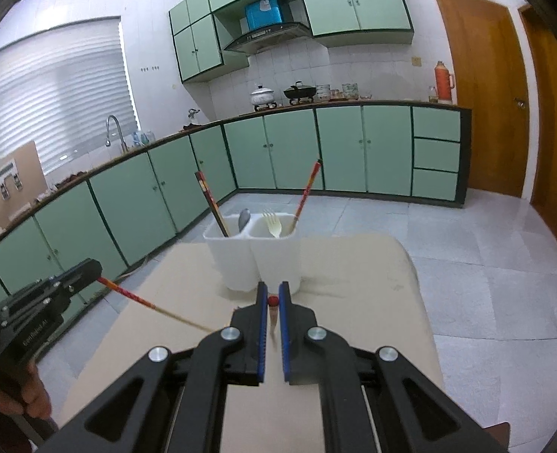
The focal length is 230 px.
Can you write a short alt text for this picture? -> A white utensil holder stands on a pale table in a kitchen with light green cabinets.
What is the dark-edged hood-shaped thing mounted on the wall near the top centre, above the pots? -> It is a range hood.
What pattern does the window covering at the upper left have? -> Horizontal slats
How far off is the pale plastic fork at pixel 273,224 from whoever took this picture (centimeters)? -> Approximately 39 cm
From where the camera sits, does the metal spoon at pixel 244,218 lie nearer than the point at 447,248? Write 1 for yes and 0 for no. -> 1
